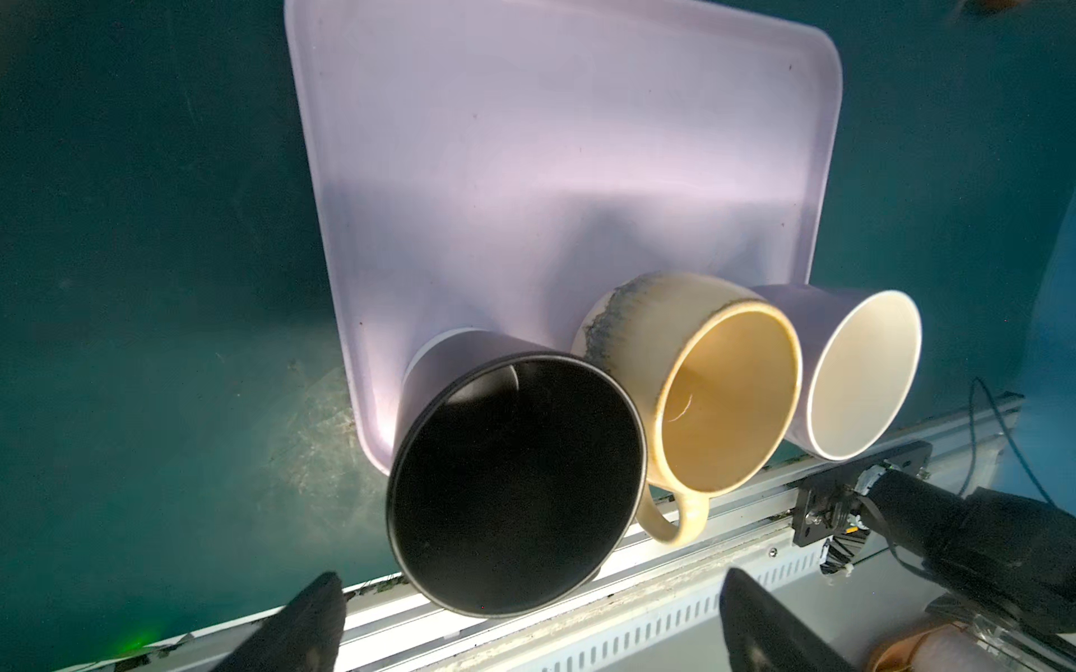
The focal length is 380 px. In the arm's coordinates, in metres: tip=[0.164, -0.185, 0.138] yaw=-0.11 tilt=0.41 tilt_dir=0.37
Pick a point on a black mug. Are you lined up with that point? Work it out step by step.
Black mug: at (511, 483)
Where the gripper would land: (444, 404)
Error right in the image: about 0.024 m
Error up in the image: about -0.026 m
Image right, in the arm's axes = (cos(yaw), sin(yaw)) = (cos(-0.11), sin(-0.11)) = (0.994, -0.110)
Image up, in the arm's axes = (-sin(yaw), cos(yaw)) = (0.110, 0.994)
Move = error right * image right + error up * image up = 0.024 * (0.994, -0.110) + (-0.026) * (0.110, 0.994) = (0.021, -0.028) m
Goal = tip + move = (0.164, -0.185) + (0.021, -0.028) = (0.185, -0.213) m
Length of the move = sqrt(0.021^2 + (-0.028)^2) = 0.035 m
Lined up (within 0.02 m)? 0.035 >= 0.02, so no
